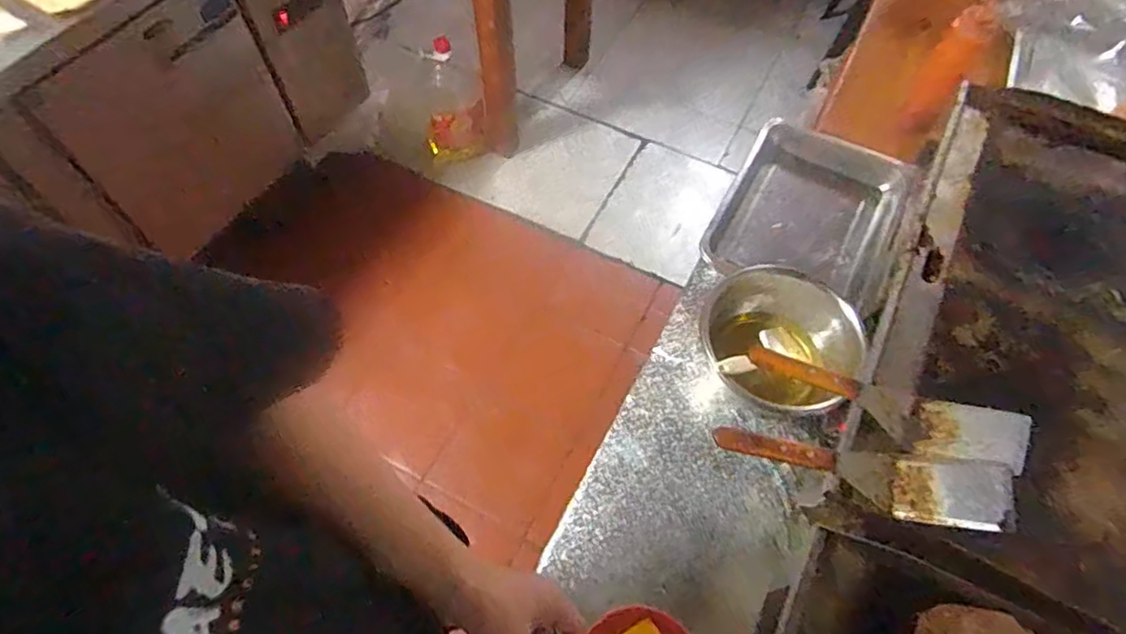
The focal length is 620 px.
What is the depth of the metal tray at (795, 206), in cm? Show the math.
Opposite edges: (719, 205), (894, 257)
Actual span ≈ 30.6 cm
Span in the image = √((894 − 719)² + (257 − 205)²) = 183 px
Distance = focal length × actual span ÷ span in the image = 620 × 30.6 ÷ 183 = 103.7 cm
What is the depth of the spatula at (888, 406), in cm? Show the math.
Opposite edges: (752, 362), (1031, 435)
Actual span ≈ 33.2 cm
Span in the image = √((1031 − 752)² + (435 − 362)²) = 288 px
Distance = focal length × actual span ÷ span in the image = 620 × 33.2 ÷ 288 = 71.5 cm
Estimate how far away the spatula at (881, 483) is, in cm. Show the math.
Opposite edges: (718, 446), (1013, 487)
Actual span ≈ 31.8 cm
Span in the image = √((1013 − 718)² + (487 − 446)²) = 298 px
Distance = focal length × actual span ÷ span in the image = 620 × 31.8 ÷ 298 = 66.2 cm
